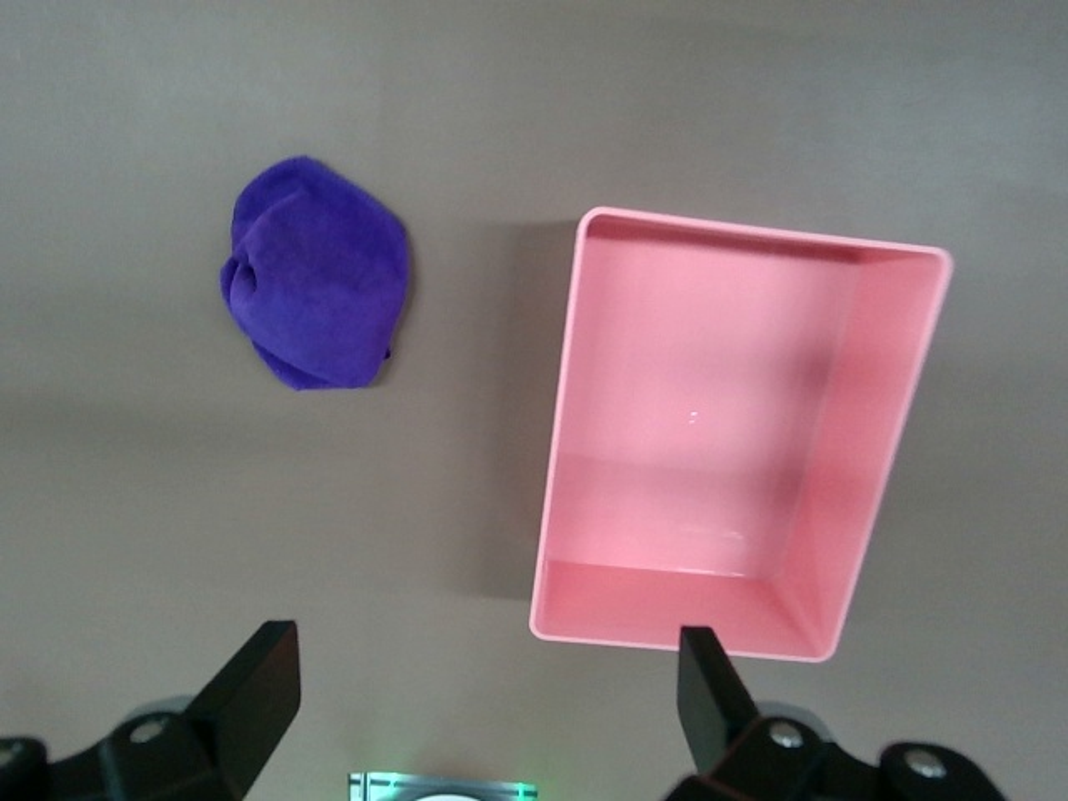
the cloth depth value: 46.2 cm
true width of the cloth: 13.0 cm
